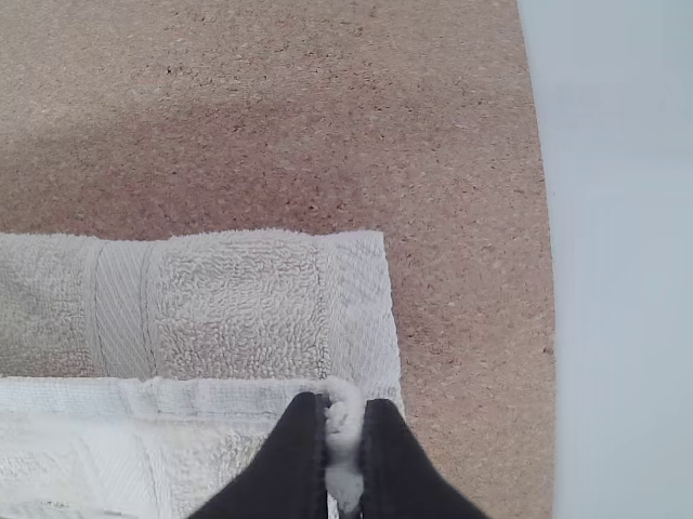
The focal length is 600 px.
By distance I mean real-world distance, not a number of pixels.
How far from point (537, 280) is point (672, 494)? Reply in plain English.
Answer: My estimate is 10.2 cm.
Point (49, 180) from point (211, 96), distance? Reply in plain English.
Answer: About 6.6 cm apart.
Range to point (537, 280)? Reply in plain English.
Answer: Its depth is about 18.6 cm.
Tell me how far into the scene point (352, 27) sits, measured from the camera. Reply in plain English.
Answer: I'd say 19.8 cm.
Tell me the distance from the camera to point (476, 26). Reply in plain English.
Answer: The camera is 20.0 cm from point (476, 26).
